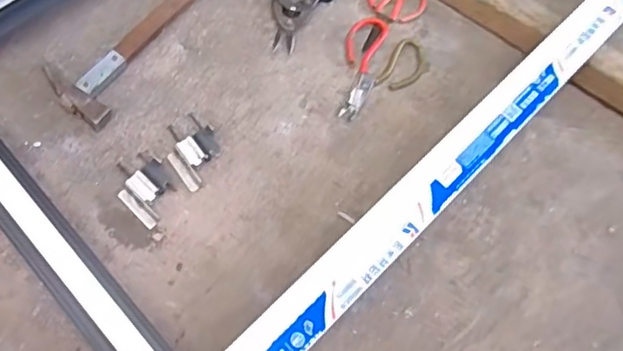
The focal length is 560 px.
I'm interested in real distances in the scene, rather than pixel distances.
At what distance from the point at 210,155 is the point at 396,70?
1.063ft

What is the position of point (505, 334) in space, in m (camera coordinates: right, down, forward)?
(0.234, 0.197, 0.783)

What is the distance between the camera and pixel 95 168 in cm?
70.6

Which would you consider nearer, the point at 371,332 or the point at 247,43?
the point at 371,332

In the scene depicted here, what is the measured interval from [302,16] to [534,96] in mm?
335

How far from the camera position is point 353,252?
661mm

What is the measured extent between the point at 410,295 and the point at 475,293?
0.086 metres

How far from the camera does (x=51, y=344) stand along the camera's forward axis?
62.5 cm

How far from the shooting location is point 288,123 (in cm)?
80.0

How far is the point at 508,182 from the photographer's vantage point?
2.824ft

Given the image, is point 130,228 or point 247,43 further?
point 247,43

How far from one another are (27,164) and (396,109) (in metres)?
0.531

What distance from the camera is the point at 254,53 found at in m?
0.826

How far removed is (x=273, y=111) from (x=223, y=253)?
0.218 m

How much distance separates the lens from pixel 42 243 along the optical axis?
61.1 centimetres

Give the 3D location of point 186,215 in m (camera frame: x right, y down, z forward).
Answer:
(-0.167, 0.052, 0.718)

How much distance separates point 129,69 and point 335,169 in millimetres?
328

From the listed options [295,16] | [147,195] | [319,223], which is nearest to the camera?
[147,195]

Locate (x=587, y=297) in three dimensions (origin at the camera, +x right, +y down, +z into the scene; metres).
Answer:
(0.348, 0.156, 0.831)

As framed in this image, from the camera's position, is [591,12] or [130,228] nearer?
[130,228]

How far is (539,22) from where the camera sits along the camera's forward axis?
3.009 ft

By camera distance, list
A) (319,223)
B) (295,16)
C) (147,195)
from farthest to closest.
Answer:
(295,16) > (319,223) > (147,195)

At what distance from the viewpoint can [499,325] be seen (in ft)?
2.578
